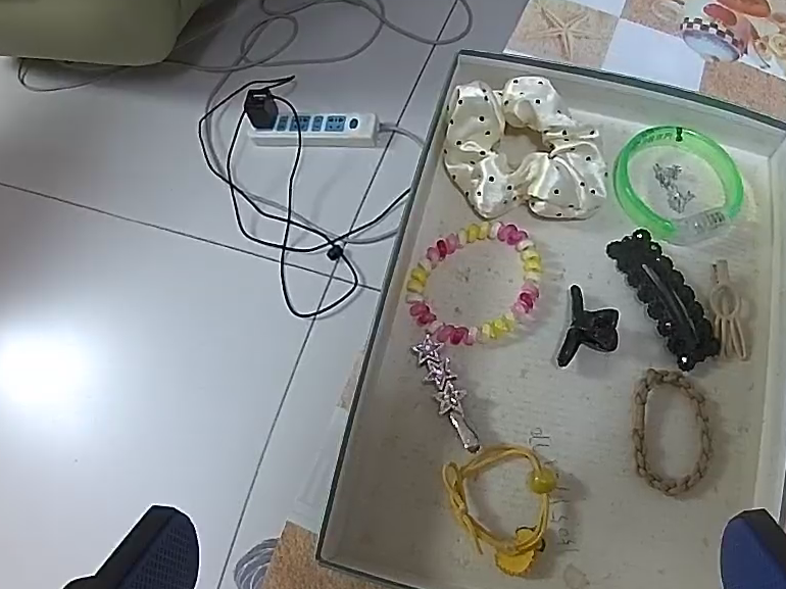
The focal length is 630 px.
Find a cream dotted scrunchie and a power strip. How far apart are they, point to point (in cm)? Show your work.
Cream dotted scrunchie: at (560, 179), depth ≈ 31.9 cm
Power strip: at (323, 129), depth ≈ 101.7 cm
Offset in the image plane ≈ 38.9 cm
Depth offset = 101.7 - 31.9 = 69.8 cm
Distance = √(offset in the image plane² + depth offset²) = √(38.9² + 69.8²) = 79.9 cm
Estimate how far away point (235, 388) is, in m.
0.91
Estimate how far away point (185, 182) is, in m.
1.02
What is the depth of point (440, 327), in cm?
31.8
